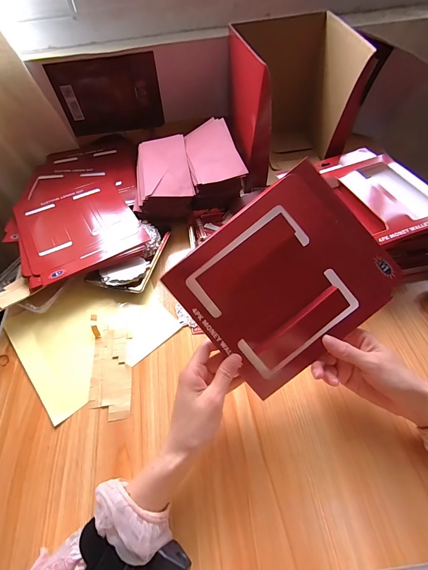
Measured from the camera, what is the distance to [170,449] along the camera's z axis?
290 mm

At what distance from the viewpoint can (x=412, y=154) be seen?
1.30m

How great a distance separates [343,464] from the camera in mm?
342

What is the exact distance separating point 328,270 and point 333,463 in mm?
231

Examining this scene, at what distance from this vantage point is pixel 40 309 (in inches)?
17.70

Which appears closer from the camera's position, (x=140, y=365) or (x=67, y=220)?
(x=140, y=365)

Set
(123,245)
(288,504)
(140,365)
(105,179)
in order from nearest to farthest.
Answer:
(288,504)
(140,365)
(123,245)
(105,179)

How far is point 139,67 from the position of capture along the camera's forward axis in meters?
0.63

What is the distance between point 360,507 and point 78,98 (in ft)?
2.95

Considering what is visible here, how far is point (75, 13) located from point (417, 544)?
1.01 m

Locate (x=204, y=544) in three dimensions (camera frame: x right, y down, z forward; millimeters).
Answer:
(-10, 280, 302)

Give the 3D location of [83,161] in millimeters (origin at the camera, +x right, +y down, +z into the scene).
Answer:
(-326, -308, 697)

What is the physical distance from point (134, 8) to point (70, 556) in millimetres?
905

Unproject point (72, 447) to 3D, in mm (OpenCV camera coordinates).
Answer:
(-184, 212, 360)

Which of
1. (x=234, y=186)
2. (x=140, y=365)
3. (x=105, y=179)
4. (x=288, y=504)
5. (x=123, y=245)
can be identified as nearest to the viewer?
(x=288, y=504)

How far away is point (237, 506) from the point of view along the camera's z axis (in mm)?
320

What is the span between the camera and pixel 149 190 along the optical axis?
1.758ft

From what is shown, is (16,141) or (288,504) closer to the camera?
(288,504)

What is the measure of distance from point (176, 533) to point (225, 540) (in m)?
0.06

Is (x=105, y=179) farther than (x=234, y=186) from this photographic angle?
Yes

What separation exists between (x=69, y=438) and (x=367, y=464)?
0.37 m

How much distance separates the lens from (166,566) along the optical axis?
0.26m

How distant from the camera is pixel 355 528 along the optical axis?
0.31 m
